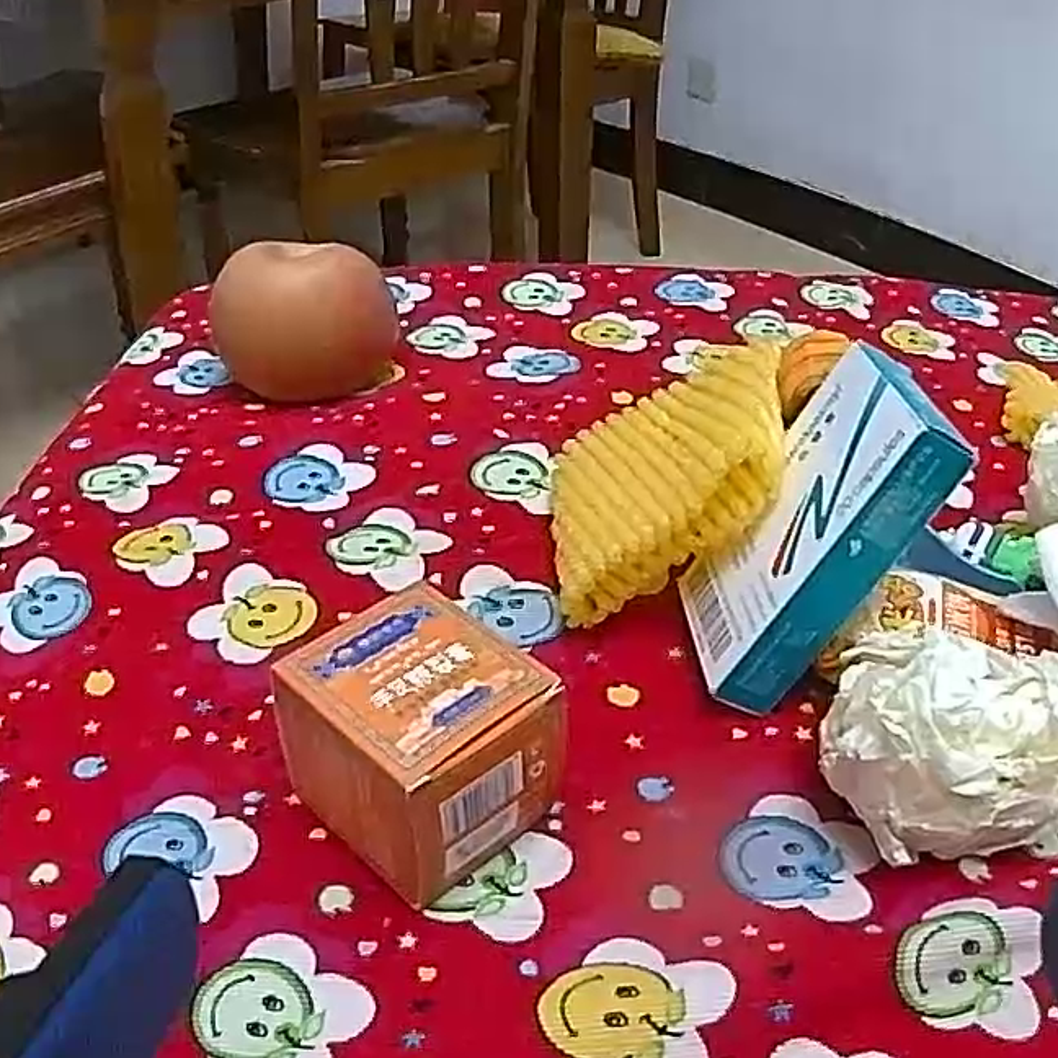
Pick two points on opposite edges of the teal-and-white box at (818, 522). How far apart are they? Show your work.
True size: about 9.0 cm
Endpoints: (702, 670), (922, 392)
Apparent size = sqrt((922 - 702)^2 + (670 - 392)^2) = 355 px
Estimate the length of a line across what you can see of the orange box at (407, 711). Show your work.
True size: about 6.0 cm
Endpoints: (341, 625), (509, 842)
Apparent size = sqrt((509 - 341)^2 + (842 - 625)^2) = 274 px
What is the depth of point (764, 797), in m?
0.241
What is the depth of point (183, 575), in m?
0.288
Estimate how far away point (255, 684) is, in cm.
25.9
